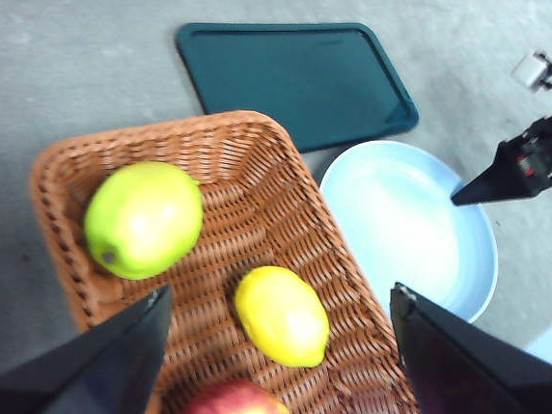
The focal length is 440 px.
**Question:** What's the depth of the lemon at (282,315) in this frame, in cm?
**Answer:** Its depth is about 30.0 cm.

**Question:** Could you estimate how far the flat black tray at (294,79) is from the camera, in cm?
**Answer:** Around 49.3 cm.

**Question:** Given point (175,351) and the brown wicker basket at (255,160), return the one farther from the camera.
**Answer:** It's the brown wicker basket at (255,160).

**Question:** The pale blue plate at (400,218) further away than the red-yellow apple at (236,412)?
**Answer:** Yes.

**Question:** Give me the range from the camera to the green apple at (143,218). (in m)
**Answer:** 0.275 m, roughly.

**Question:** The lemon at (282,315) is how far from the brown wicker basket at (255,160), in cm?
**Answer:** About 14.6 cm.

